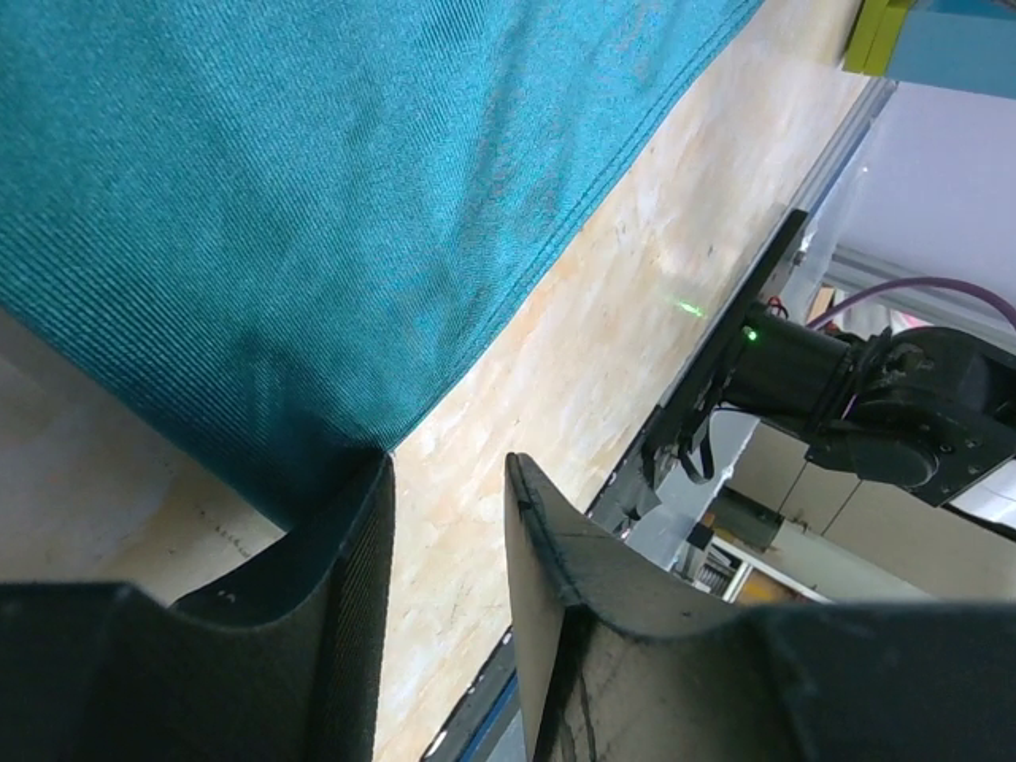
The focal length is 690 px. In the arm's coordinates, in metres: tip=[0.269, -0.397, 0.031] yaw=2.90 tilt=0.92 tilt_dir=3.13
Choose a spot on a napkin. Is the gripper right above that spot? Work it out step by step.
Napkin: at (242, 205)
Where the gripper would land: (406, 445)
Gap right in the image ≈ -0.032 m
Gap up in the image ≈ 0.071 m
Image right, in the arm's axes = (cos(yaw), sin(yaw)) = (cos(2.90), sin(2.90)) = (-0.971, 0.239)
Image up, in the arm's axes = (-sin(yaw), cos(yaw)) = (-0.239, -0.971)
Move = gap right × image right + gap up × image up = -0.032 × (-0.971, 0.239) + 0.071 × (-0.239, -0.971) = (0.014, -0.077) m
Goal = tip + move = (0.269, -0.397) + (0.014, -0.077) = (0.283, -0.474) m
Distance to move = √(0.014² + (-0.077)²) = 0.078 m
Lined up (within 0.02 m)? 0.078 ≥ 0.02, so no
